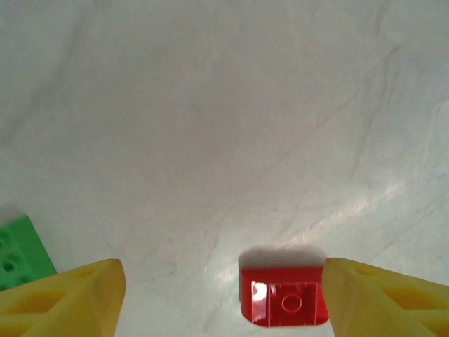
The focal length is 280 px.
From the camera's view, which side of the glossy red lego at pixel (284, 305) should I push, right or left, to slide it toward the green lego at pixel (21, 253)? Answer in JSON. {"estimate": "right"}
If the green lego at pixel (21, 253) and the glossy red lego at pixel (284, 305) traded places in a tray, with the glossy red lego at pixel (284, 305) moving to where the green lego at pixel (21, 253) is, which way in the image would the glossy red lego at pixel (284, 305) move, left or right? Answer in JSON. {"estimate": "left"}
Using screen coordinates where y increases downward, is the dy needed to move a cursor from the green lego at pixel (21, 253) to the glossy red lego at pixel (284, 305) negative or positive? Answer in JSON. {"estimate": "positive"}
